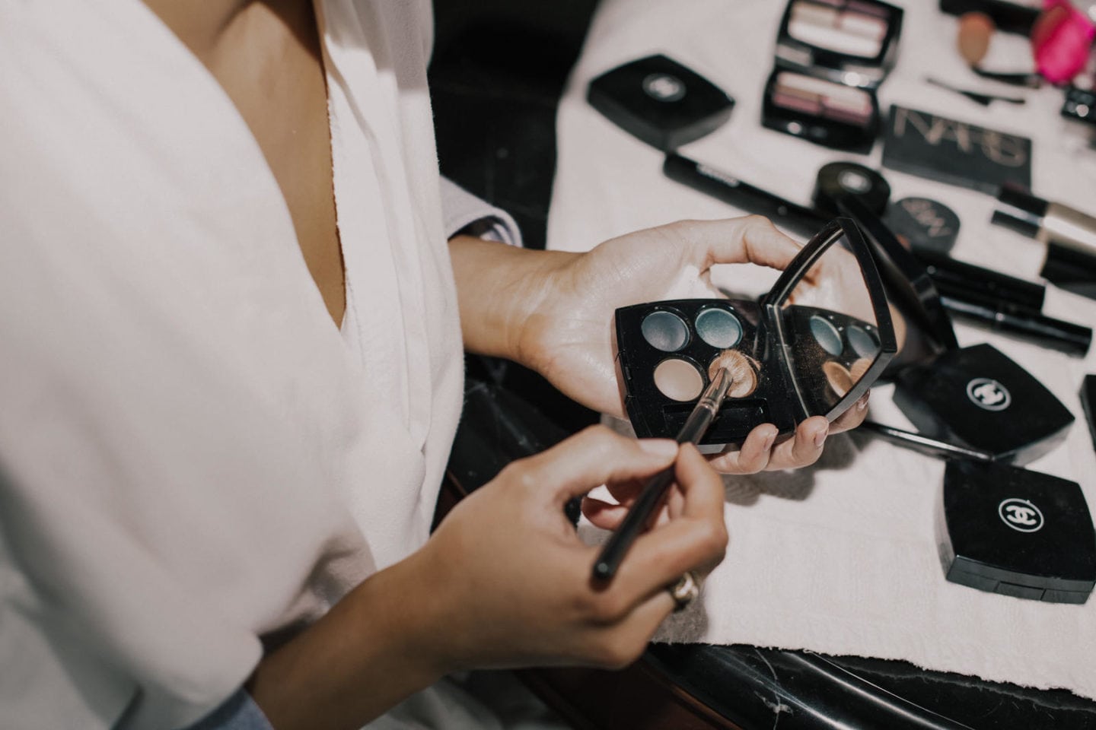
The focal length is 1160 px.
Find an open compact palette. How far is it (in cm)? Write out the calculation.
Position in the image: (763, 345)
Edges: (625, 395), (886, 301)
Span in the image = sqrt((886 - 625)^2 + (395 - 301)^2) = 277 px
Actual span ≈ 11.0 cm
Distance = focal length * actual span / span in the image = 1160 * 11.0 / 277 = 46.1 cm
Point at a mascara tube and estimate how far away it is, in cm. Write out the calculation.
Position in the image: (743, 194)
Edges: (664, 163), (820, 226)
Span in the image = sqrt((820 - 664)^2 + (226 - 163)^2) = 168 px
Actual span ≈ 8.1 cm
Distance = focal length * actual span / span in the image = 1160 * 8.1 / 168 = 55.9 cm
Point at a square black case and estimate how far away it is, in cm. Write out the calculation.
Position in the image: (982, 404)
Edges: (896, 378), (1068, 428)
Span in the image = sqrt((1068 - 896)^2 + (428 - 378)^2) = 179 px
Actual span ≈ 7.5 cm
Distance = focal length * actual span / span in the image = 1160 * 7.5 / 179 = 48.6 cm
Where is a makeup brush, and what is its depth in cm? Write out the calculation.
Position in the image: (685, 436)
Edges: (595, 578), (742, 355)
Span in the image = sqrt((742 - 595)^2 + (578 - 355)^2) = 267 px
Actual span ≈ 9.1 cm
Distance = focal length * actual span / span in the image = 1160 * 9.1 / 267 = 39.5 cm
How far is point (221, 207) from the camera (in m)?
0.371
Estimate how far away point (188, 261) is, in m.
0.363
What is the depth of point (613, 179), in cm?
56.9
